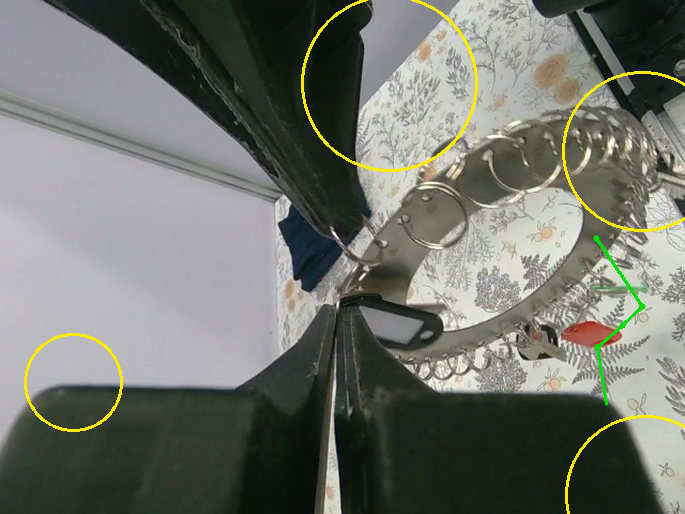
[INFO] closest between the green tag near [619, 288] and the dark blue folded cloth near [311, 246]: the green tag
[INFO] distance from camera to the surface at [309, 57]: 13.5cm
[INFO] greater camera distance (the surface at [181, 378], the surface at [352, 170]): the surface at [181, 378]
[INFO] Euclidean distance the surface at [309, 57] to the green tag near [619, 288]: 35.2cm
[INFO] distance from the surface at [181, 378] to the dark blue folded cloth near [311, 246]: 33.8cm
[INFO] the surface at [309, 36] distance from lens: 13.7cm
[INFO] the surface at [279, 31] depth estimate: 13.7cm
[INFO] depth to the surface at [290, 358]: 9.4cm
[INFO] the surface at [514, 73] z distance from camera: 51.9cm
